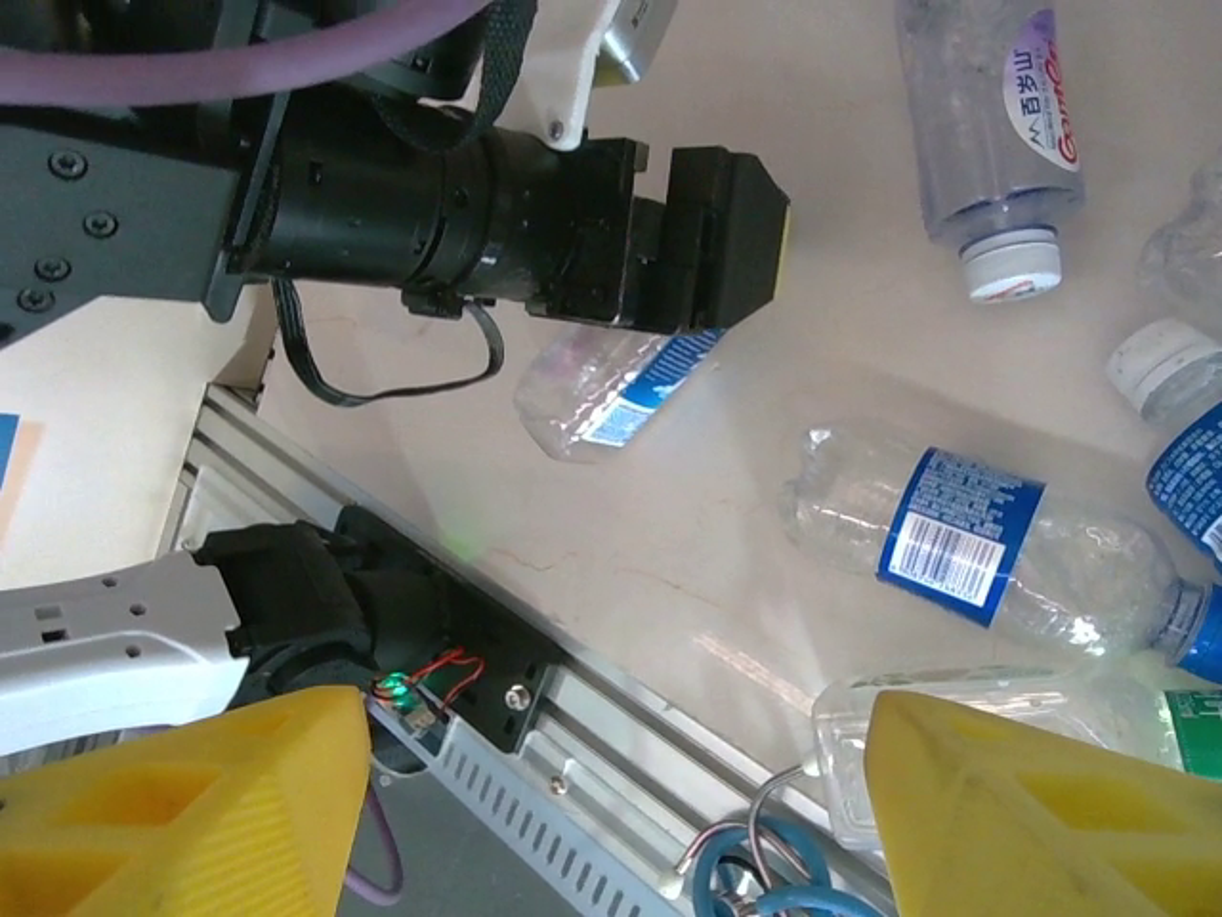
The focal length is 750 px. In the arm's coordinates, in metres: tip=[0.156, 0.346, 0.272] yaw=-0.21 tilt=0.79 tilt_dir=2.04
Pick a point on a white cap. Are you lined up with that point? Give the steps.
White cap: pixel (1012, 266)
Where the gripper would land, going straight down: (927, 609)
Offset right in the picture ≈ 0.034 m
Offset up in the picture ≈ 0.123 m
Picture right, in the arm's axes = (cos(yaw), sin(yaw)) = (cos(-0.21), sin(-0.21)) = (0.978, -0.208)
Picture up, in the arm's axes = (-sin(yaw), cos(yaw)) = (0.208, 0.978)
Move = offset right · picture right + offset up · picture up = 0.034 · (0.978, -0.208) + 0.123 · (0.208, 0.978) = (0.059, 0.113) m
Goal = tip + move = (0.156, 0.346) + (0.059, 0.113) = (0.215, 0.459) m
Length of the move = √(0.059² + 0.113²) = 0.127 m
Lined up (within 0.02 m)? 0.127 ≥ 0.02, so no
